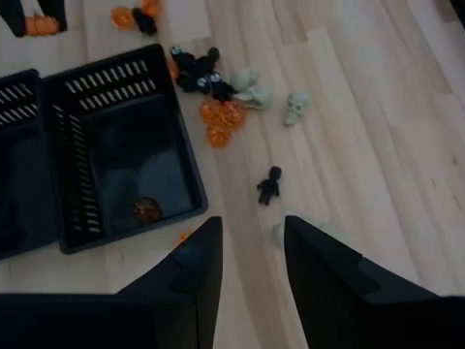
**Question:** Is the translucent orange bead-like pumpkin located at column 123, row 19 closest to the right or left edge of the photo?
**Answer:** left

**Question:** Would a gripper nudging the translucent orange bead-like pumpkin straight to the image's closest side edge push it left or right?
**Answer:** left

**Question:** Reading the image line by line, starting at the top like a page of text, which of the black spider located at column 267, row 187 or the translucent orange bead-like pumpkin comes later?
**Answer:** the black spider

